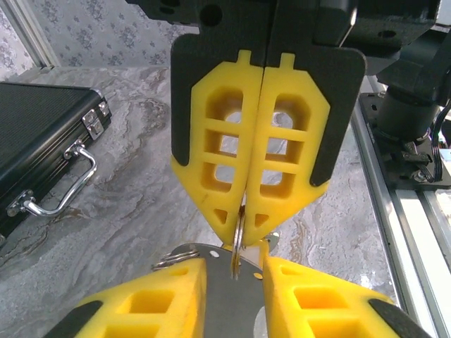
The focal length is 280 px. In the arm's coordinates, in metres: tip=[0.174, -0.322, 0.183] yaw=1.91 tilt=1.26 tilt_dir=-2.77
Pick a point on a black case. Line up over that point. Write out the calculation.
Black case: at (41, 122)
Going straight down, the gripper lands: below the image
Offset right in the image ≈ -0.263 m
Offset up in the image ≈ 0.258 m
Image right, in the arm's axes = (cos(yaw), sin(yaw)) = (cos(1.91), sin(1.91)) = (-0.333, 0.943)
Image up, in the arm's axes = (-sin(yaw), cos(yaw)) = (-0.943, -0.333)
Move = offset right * image right + offset up * image up = -0.263 * (-0.333, 0.943) + 0.258 * (-0.943, -0.333) = (-0.156, -0.334) m
Target = tip + move = (0.174, -0.322) + (-0.156, -0.334) = (0.018, -0.656) m
Length of the move = sqrt((-0.156)^2 + (-0.334)^2) = 0.369 m
Lined up before moving (within 0.02 m)? 0.369 >= 0.02, so no
